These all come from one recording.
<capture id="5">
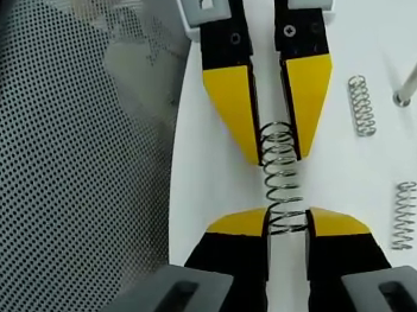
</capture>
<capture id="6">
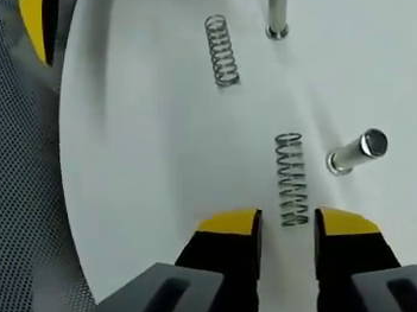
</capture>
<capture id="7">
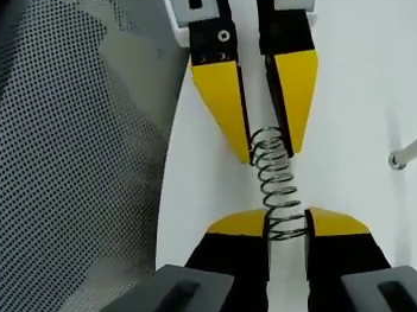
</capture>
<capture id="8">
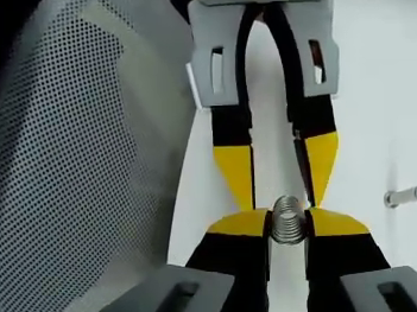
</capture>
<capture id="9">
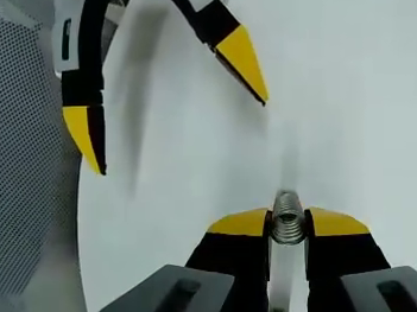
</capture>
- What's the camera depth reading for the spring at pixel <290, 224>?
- 4.1 inches
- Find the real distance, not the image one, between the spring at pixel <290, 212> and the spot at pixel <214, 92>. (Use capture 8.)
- 3.0 inches
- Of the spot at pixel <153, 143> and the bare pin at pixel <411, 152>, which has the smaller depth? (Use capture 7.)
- the bare pin at pixel <411, 152>
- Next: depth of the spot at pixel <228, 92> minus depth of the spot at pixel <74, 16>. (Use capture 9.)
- 2.6 inches
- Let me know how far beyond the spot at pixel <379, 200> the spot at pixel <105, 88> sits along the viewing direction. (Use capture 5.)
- 1.8 inches
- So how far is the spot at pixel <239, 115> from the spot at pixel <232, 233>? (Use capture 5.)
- 2.1 inches
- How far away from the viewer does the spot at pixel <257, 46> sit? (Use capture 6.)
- 6.2 inches
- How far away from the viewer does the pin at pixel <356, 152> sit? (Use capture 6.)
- 3.4 inches
